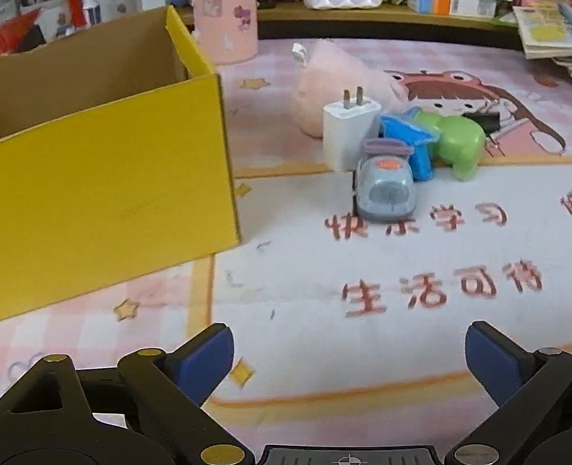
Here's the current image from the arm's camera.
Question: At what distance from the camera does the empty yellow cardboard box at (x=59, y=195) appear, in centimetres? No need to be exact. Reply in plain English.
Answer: The depth is 21 cm.

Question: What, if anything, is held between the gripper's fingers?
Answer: Nothing is held; the gripper's fingers are open and empty.

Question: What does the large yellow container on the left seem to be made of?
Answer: It seems to be made of cardboard.

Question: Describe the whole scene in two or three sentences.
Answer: An open gripper faces a table with a pale, patterned covering that has stars and red lettering on it. A big yellow box stands on the left, and a cluster of small items, including a white plug adapter, a small clear container and something soft and pink, sits toward the back. More objects are partly visible along the far edge.

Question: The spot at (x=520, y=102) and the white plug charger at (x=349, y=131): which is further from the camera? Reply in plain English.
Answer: The farther one is the spot at (x=520, y=102).

